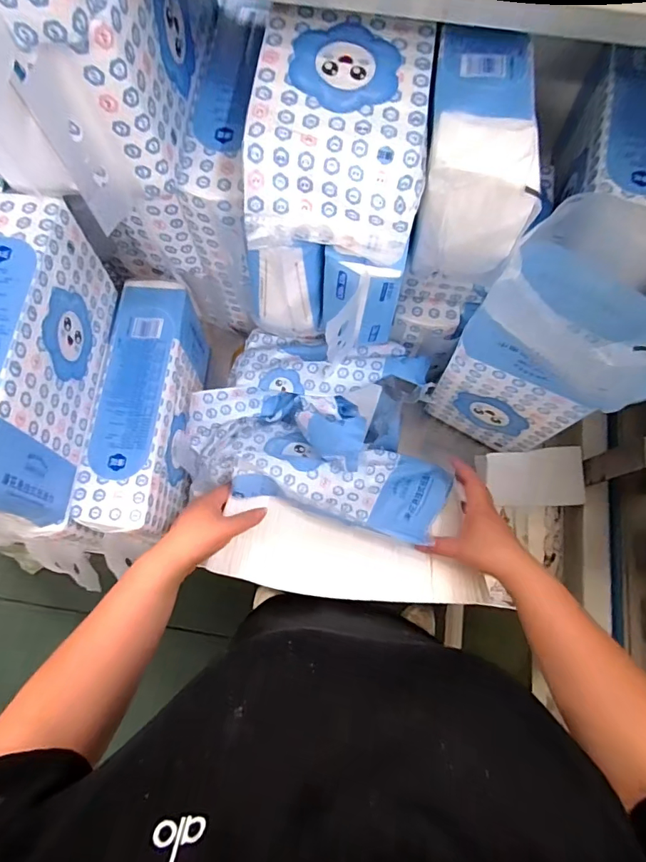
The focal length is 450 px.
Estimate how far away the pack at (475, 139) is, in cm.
46.1
